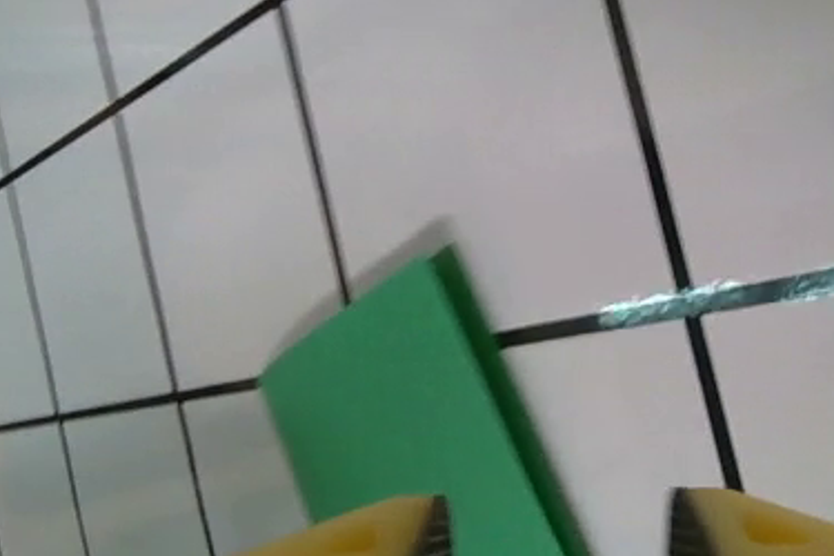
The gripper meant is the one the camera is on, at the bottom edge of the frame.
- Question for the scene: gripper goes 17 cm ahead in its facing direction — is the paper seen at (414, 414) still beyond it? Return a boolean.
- false
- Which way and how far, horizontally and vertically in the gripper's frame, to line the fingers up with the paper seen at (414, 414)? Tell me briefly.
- It's 3.4 cm left and 6.9 cm down.
